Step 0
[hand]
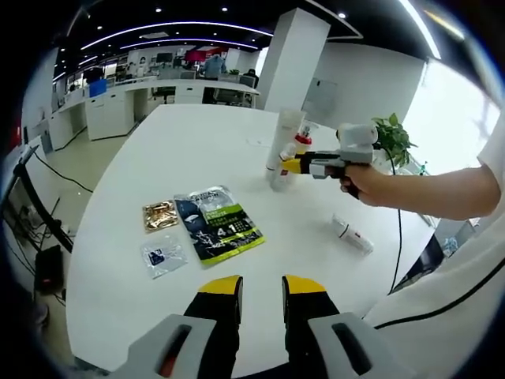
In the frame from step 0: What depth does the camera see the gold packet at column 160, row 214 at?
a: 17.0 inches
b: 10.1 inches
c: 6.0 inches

b

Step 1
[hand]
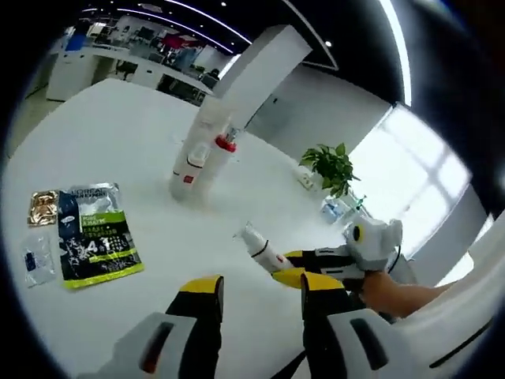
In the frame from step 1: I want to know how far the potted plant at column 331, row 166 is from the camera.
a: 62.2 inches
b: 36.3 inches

b

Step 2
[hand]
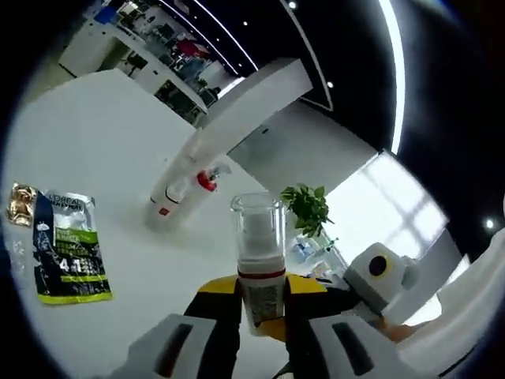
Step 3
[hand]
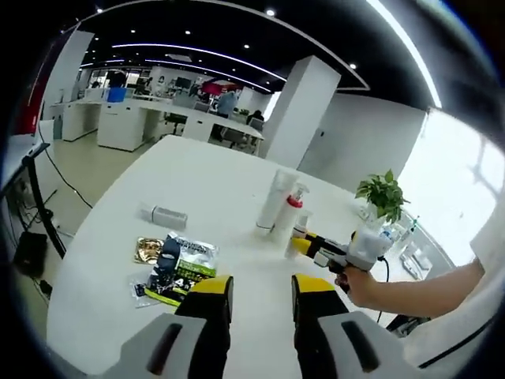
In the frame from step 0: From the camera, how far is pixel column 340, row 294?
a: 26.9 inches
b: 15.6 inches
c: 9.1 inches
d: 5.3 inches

c

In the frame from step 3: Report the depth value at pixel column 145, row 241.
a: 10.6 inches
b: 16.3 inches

a

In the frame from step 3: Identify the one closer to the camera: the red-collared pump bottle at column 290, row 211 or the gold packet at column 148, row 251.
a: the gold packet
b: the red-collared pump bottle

a

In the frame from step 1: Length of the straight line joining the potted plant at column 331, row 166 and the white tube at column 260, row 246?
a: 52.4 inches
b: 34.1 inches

b

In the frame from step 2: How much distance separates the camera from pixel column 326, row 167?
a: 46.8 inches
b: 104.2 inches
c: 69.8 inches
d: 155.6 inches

b

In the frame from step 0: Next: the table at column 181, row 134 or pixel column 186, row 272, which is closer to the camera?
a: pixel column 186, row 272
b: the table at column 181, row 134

a

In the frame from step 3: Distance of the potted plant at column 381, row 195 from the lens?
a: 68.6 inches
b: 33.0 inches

b

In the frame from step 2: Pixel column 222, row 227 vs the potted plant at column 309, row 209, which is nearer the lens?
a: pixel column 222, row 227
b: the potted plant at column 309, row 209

a

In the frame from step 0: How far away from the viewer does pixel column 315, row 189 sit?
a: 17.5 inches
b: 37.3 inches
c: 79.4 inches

a

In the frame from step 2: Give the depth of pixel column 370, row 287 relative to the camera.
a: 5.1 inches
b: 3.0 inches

a

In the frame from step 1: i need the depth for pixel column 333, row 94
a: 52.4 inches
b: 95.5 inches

b

